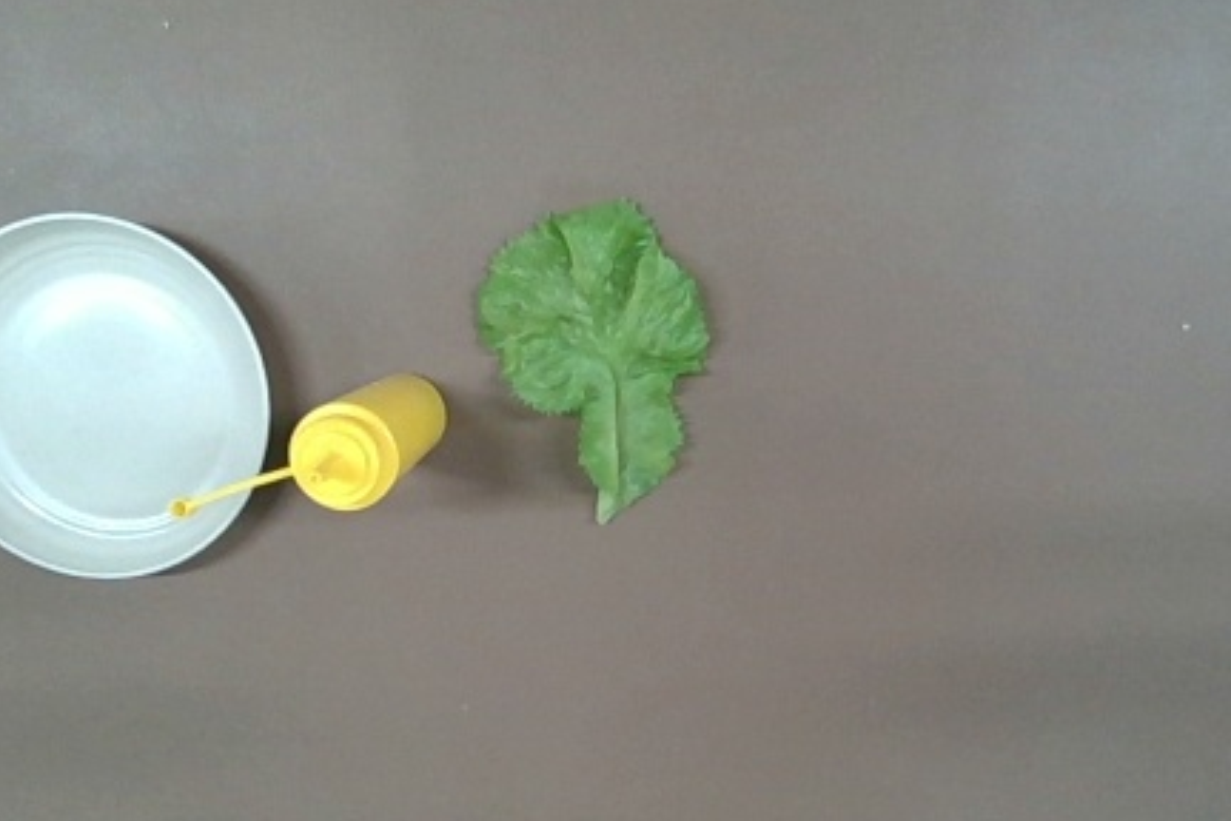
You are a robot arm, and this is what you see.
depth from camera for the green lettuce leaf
58.9 cm
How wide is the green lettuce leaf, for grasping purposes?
11.0 cm
